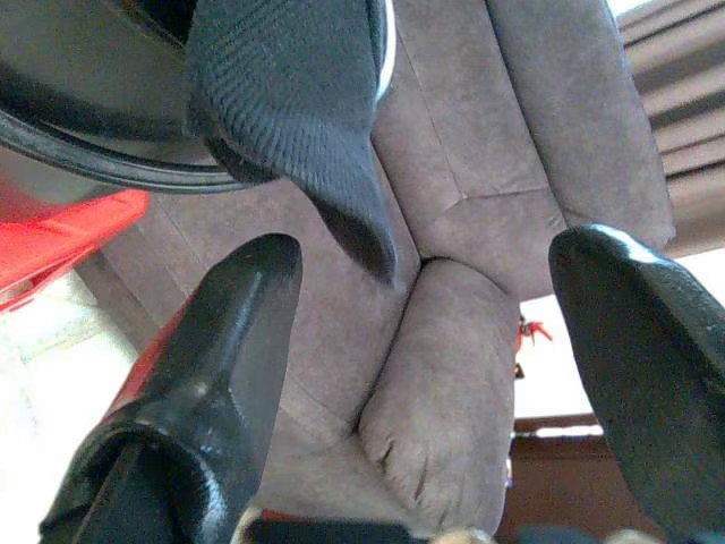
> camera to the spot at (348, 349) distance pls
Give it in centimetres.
~69.5 cm
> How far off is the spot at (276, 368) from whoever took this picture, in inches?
~3.2 in
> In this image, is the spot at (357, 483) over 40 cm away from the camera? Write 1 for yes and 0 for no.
1
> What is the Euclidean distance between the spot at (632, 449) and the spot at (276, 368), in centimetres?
~5.9 cm
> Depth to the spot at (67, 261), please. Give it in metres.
~0.420 m
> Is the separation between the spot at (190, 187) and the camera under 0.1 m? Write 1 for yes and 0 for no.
0
